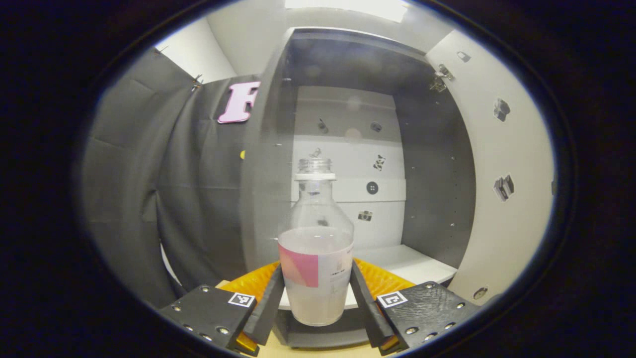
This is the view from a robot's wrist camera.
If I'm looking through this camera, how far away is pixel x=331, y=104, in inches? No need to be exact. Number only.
21
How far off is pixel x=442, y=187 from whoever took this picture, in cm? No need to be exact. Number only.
30
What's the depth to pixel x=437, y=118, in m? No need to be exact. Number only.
0.29
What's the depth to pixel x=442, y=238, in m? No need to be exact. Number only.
0.27
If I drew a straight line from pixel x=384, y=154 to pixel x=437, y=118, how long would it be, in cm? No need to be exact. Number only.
24
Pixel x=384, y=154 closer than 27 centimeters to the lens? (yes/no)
no
